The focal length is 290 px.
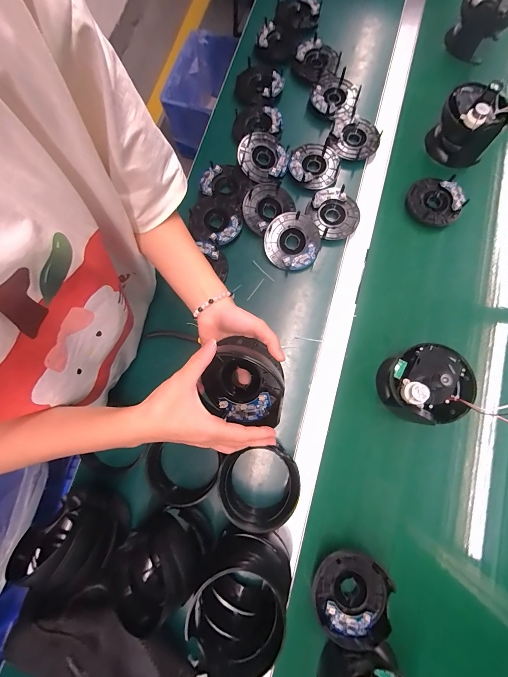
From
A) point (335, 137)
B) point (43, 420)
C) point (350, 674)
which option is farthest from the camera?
point (335, 137)

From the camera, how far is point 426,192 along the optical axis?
0.579m

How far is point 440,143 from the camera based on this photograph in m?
0.606

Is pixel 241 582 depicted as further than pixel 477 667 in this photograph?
No

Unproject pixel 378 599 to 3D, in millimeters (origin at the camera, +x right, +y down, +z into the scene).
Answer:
(181, 380, 425)

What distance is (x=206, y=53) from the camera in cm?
138.1

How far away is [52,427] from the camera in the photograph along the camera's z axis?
0.919ft

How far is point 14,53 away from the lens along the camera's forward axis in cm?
15.7

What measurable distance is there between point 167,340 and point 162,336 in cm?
1.2

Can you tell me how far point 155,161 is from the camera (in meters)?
0.279

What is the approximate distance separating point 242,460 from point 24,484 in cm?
37.7

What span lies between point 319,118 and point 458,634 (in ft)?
3.936

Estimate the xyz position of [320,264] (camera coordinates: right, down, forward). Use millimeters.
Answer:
(126, -142, 555)

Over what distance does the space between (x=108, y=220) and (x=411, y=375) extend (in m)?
0.454

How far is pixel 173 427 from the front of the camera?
0.266 m

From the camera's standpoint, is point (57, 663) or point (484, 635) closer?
point (57, 663)

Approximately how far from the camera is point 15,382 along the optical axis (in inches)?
9.37

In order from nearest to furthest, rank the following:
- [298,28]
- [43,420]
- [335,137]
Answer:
[43,420], [335,137], [298,28]

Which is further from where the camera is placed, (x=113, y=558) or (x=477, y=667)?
(x=477, y=667)

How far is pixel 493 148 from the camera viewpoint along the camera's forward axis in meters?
0.574

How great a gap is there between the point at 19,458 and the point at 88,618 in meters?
0.285

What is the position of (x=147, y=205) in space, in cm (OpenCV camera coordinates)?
(-11.3, -14.1, 30.8)

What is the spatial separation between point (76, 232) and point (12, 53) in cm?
10.7
